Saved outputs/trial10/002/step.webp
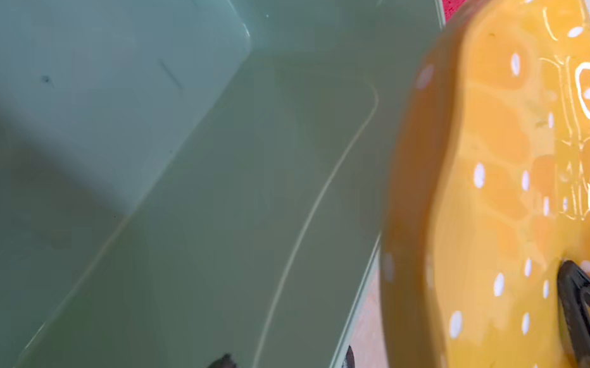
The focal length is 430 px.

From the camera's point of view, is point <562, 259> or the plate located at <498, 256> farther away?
point <562, 259>
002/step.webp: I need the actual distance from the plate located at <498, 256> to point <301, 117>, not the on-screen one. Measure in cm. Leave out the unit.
21.7
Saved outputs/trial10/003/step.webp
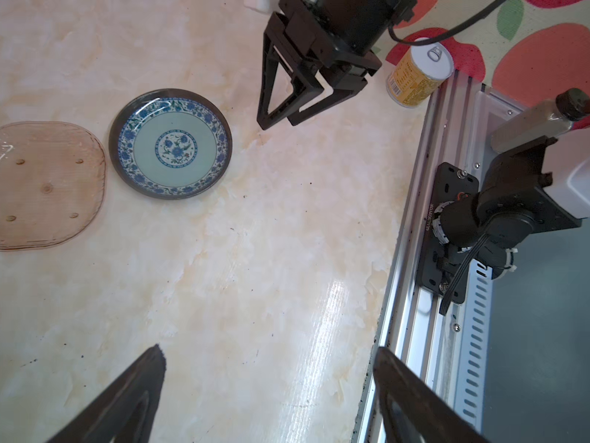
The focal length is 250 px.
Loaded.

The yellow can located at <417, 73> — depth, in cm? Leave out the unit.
39.9
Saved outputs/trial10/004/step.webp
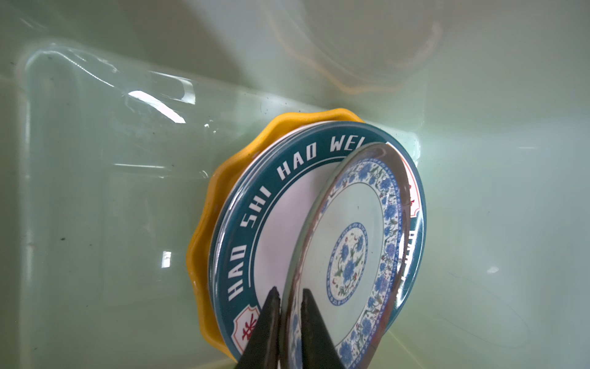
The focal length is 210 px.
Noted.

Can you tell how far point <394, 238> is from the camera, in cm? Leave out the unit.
17.5
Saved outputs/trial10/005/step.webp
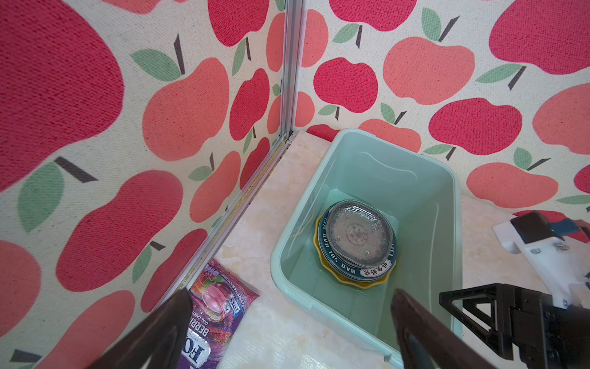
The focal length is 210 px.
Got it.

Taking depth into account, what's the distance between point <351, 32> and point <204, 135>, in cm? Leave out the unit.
42.3
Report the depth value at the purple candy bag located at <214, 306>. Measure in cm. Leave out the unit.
39.1
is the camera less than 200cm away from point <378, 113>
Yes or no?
yes
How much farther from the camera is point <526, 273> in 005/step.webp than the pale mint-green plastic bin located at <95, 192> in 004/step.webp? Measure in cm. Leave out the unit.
38.8
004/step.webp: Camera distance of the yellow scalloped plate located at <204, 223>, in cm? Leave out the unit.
12.1
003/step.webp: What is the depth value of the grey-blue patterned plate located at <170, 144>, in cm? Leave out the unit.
31.6
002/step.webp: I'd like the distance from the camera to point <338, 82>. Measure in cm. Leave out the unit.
34.9
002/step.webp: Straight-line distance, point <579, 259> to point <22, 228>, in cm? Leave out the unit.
32.6
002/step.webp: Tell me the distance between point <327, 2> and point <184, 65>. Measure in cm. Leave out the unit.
12.7
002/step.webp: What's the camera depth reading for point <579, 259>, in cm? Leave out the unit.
20.9
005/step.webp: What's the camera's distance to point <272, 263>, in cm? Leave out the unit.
28.7
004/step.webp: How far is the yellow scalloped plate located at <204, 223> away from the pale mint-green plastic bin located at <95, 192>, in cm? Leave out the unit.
6.3
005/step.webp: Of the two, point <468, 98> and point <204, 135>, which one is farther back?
point <468, 98>
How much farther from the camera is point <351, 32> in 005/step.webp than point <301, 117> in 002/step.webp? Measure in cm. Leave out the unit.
16.3
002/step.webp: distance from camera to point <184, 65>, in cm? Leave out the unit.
37.3
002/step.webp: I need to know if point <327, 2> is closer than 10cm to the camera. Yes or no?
no
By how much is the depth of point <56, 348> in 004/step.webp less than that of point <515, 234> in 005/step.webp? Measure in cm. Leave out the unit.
12.1
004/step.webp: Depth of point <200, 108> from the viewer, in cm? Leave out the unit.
13.5
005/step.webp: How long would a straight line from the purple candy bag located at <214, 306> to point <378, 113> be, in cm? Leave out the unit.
61.2
